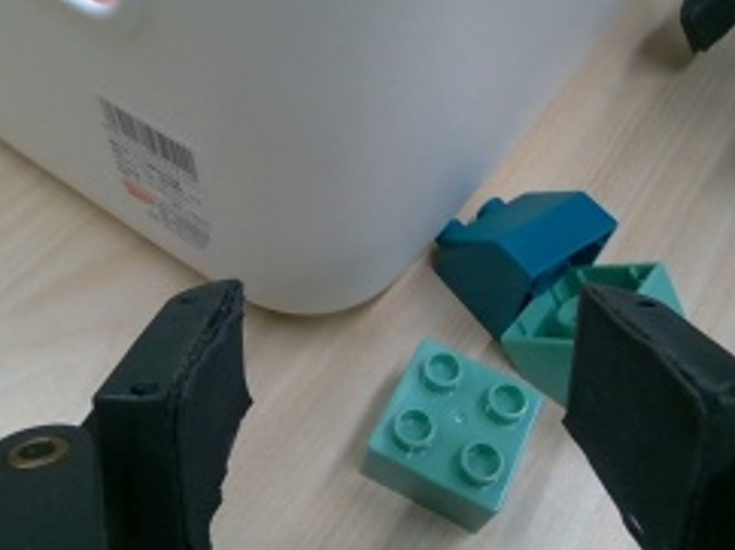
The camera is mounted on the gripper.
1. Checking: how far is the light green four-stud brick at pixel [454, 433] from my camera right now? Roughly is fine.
about 15 centimetres
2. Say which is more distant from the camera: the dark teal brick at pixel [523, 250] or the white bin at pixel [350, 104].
the dark teal brick
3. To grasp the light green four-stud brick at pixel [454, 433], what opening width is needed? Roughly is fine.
about 3 centimetres
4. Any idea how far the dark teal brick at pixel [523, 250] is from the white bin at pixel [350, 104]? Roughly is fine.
about 7 centimetres
